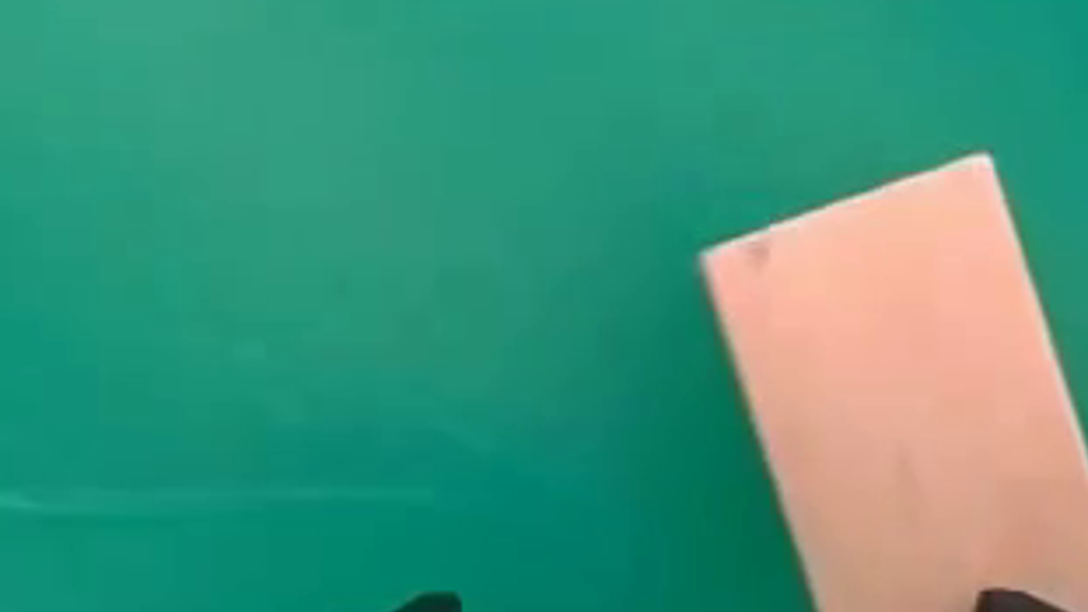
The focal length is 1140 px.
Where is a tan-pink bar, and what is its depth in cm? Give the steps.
Location: (918, 473)
Edge pixels: (790, 542), (1082, 444)
Apparent span = √((1082 - 790)² + (542 - 444)²) = 308 px
True span ≈ 3.2 cm
Distance from the camera = focal length × true span / apparent span = 1140 × 3.2 / 308 = 11.8 cm
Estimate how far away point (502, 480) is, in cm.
13.5
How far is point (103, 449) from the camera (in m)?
0.138
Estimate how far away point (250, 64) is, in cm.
13.4
